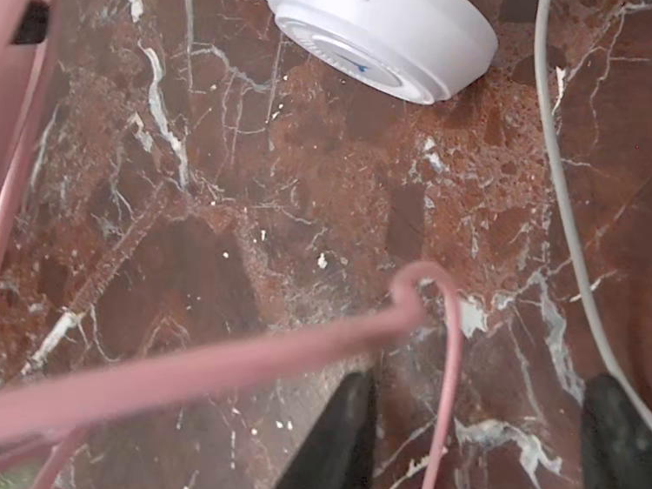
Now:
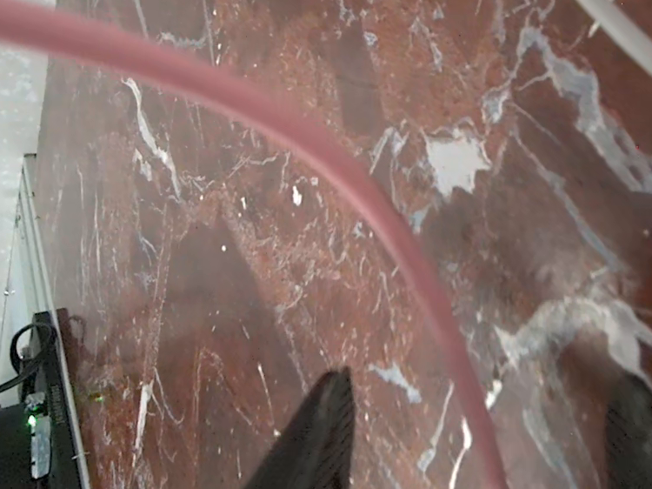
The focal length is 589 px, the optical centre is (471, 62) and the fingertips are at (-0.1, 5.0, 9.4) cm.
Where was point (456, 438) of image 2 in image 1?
[402, 468]
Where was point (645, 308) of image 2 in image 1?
[548, 446]
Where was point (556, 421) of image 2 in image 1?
[475, 482]
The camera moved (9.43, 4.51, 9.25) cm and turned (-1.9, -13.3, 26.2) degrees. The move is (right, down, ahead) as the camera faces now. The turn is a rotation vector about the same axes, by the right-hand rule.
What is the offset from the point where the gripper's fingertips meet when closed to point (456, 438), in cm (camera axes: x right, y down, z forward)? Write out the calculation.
In image 1: (402, 468)
Lens distortion: small
Corrected for the turn = (402, 468) rotated by (1.9, 13.3, -26.2) degrees = (720, 412)
Disparity in x = 720 - 456 = 264 px
Pixels from centre = 720 - 471 = 249 px
Depth = (focal length · move right - pixels from centre · move ahead) / disparity = (589 · 9.43 - 249 · 9.25) / 264 = (5554.27 - 2303.25) / 264 = 3251.02 / 264 = 12.3 cm
Right of the camera ≈ -0.3 cm
Down from the camera ≈ 7.3 cm
Offset = (right, down, depth) - fingertips = (-0.3, 7.3, 12.3) - (-0.1, 5.0, 9.4) = (-0.2, 2.3, 2.9) cm
Is that point where the fingertips would close? no
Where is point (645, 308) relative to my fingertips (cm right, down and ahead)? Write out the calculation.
In image 1: (548, 446)
Lens distortion: small, but non-square pixels can throw off triangulation
Depth by eye ≈ 10.1 cm
Right of the camera ≈ 3.0 cm
Down from the camera ≈ 3.9 cm
Offset = (right, down, depth) - fingertips = (3.0, 3.9, 10.1) - (-0.1, 5.0, 9.4) = (3.1, -1.1, 0.7) cm
Is that point where the fingertips would close? maybe
